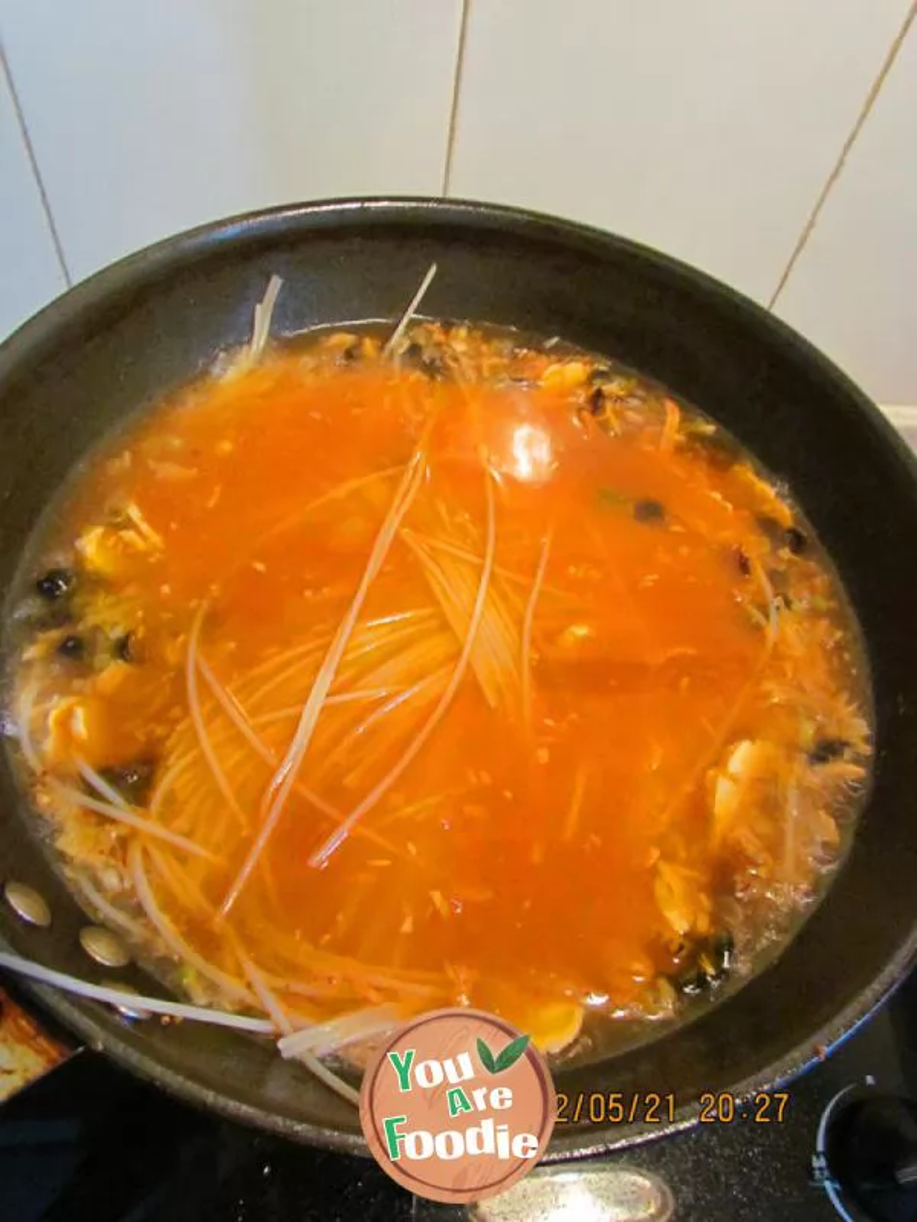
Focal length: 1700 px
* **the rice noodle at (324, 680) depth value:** 17 inches
